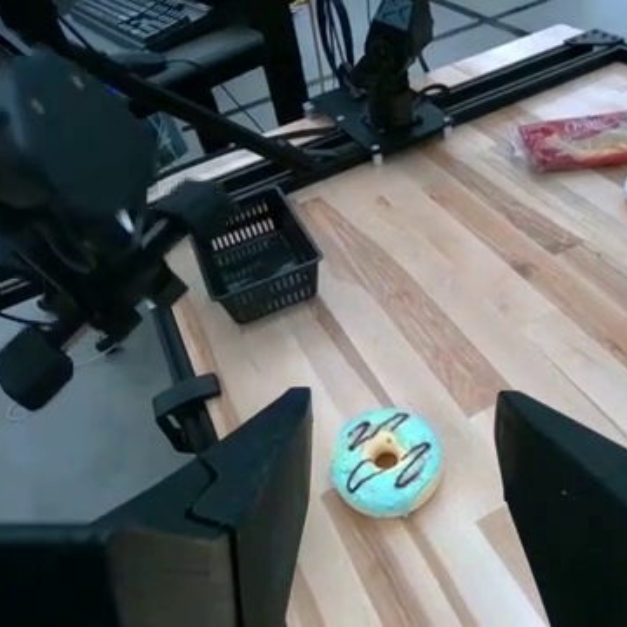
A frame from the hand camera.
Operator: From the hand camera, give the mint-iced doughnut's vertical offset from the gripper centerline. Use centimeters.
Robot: down: 17.8
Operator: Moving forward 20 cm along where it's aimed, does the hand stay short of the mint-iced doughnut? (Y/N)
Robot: Y.
